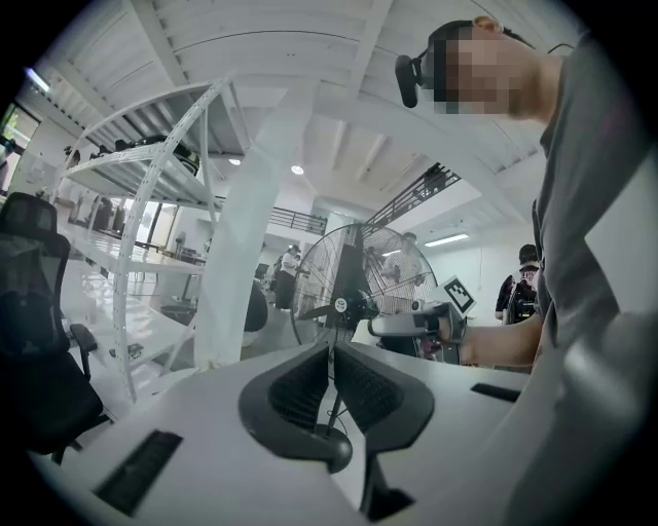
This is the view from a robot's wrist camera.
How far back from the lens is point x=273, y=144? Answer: About 835 mm
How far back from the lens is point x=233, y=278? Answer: About 743 mm
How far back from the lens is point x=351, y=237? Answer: About 760 mm
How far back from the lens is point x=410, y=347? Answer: About 201 mm
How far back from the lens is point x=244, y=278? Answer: About 833 mm
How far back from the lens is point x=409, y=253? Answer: About 574 mm
